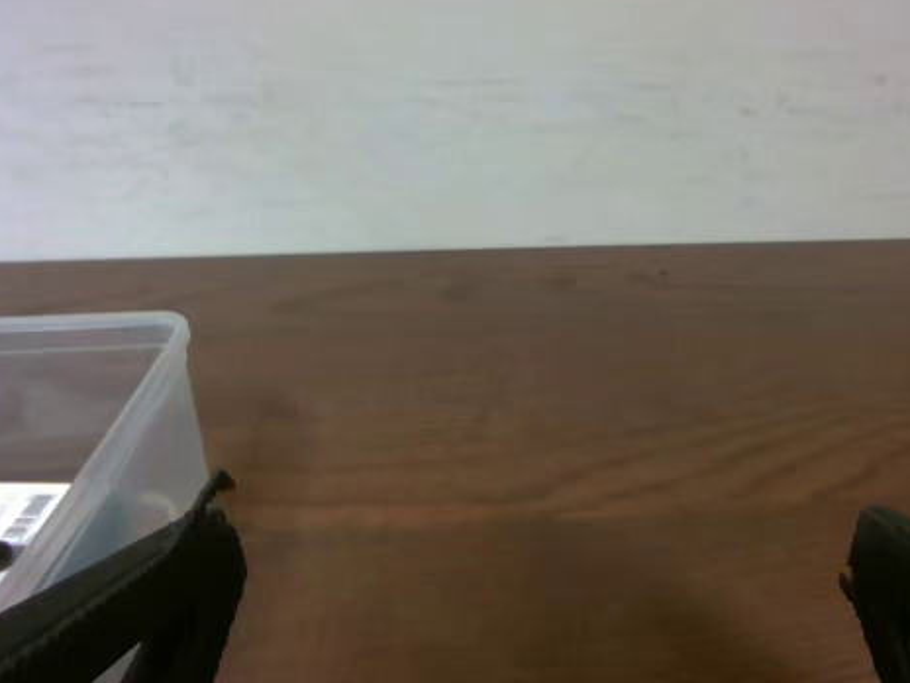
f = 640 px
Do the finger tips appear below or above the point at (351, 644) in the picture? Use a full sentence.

In the picture, the finger tips are above the point at (351, 644).

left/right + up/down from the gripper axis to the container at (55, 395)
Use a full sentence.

To center the container at (55, 395) on the tool axis, the gripper moves 24.2 cm left and 9.0 cm down.

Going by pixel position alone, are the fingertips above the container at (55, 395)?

No.

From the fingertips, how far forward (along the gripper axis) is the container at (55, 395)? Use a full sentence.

The axial distance from the jaws to the container at (55, 395) is 19.7 cm.

